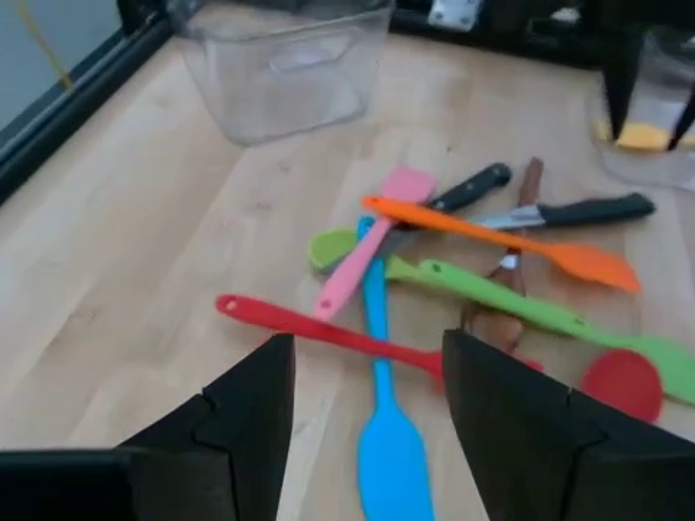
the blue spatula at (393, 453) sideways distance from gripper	0.030 meters to the right
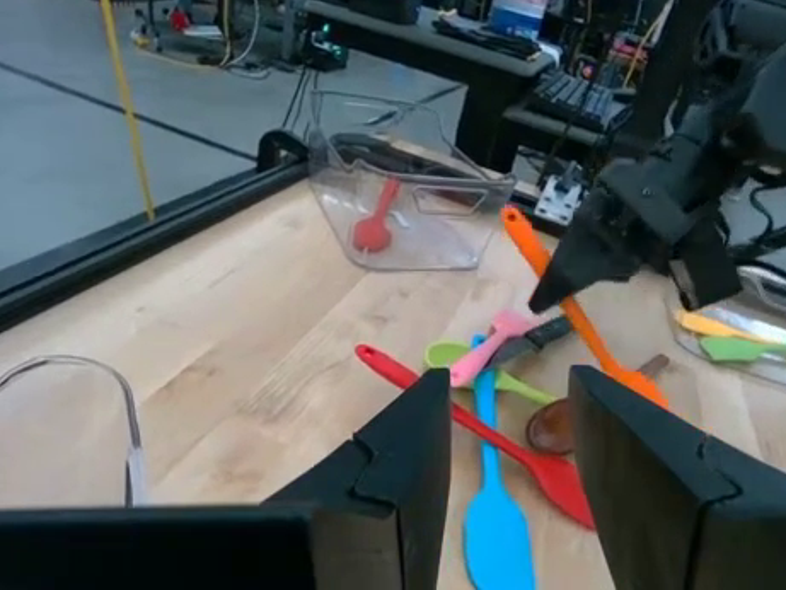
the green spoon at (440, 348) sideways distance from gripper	0.022 meters to the left
